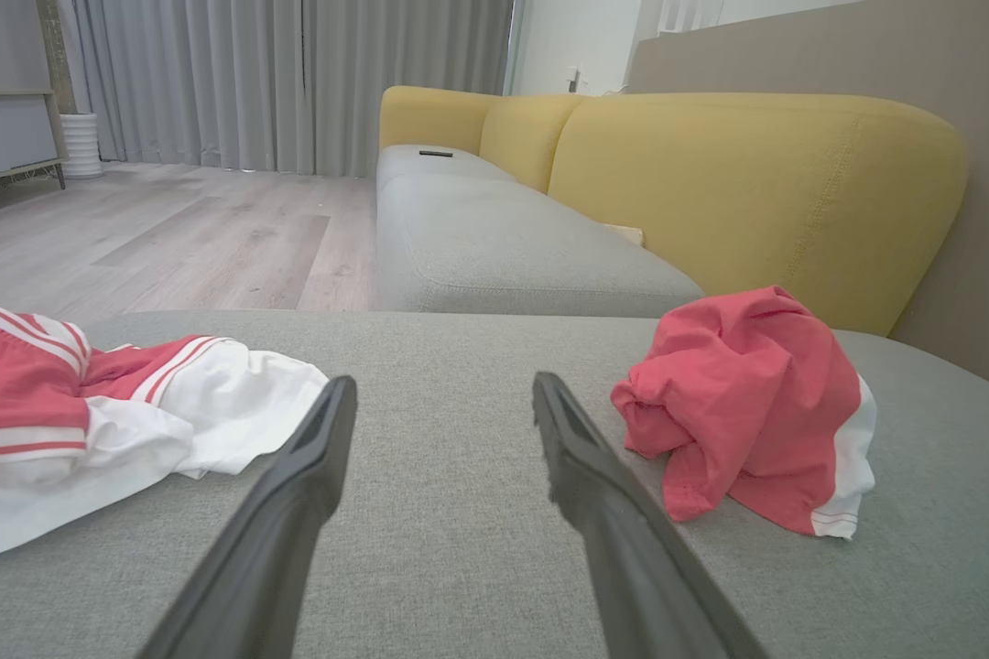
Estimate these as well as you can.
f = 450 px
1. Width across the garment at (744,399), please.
Roughly 0.161 metres.
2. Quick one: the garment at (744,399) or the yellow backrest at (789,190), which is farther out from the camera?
The yellow backrest.
